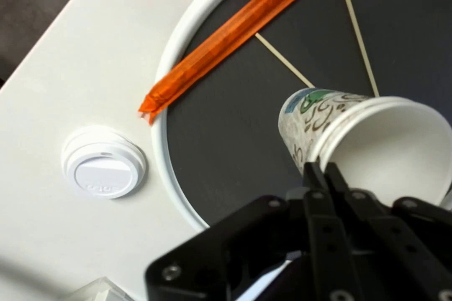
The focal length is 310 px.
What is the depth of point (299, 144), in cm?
21.5
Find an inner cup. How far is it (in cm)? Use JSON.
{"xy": [395, 151], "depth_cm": 22.2}
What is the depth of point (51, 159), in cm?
37.8
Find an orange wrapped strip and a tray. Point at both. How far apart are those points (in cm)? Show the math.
Orange wrapped strip: at (215, 54), depth ≈ 31.7 cm
Tray: at (228, 146), depth ≈ 38.0 cm
Difference in the image plane ≈ 9.5 cm
Depth difference = 38.0 - 31.7 = 6.3 cm
Straight-line distance = sqrt(difference in the image plane^2 + depth difference^2) = sqrt(9.5^2 + 6.3^2) = 11.4 cm
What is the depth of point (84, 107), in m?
0.354
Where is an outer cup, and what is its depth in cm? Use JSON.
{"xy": [316, 115], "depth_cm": 20.7}
